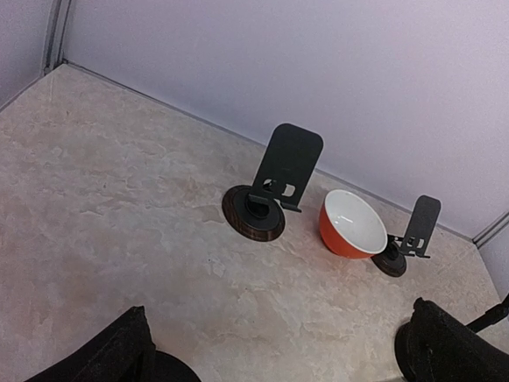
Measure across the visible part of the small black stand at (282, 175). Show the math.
Physical size ≈ 15.1 cm
Endpoints: (240, 232), (315, 133)
Apparent size = √((315 − 240)² + (232 − 133)²) = 124 px
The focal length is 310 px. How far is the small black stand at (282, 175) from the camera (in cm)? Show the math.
Depth = focal length × physical size ÷ apparent size = 310 × 15.1 ÷ 124 = 37.8 cm
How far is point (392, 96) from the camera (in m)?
0.529
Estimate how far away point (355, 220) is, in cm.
47.5
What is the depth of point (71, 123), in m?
0.350
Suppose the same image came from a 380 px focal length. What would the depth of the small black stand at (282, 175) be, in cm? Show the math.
Depth = focal length × physical size ÷ apparent size = 380 × 15.1 ÷ 124 = 46.3 cm
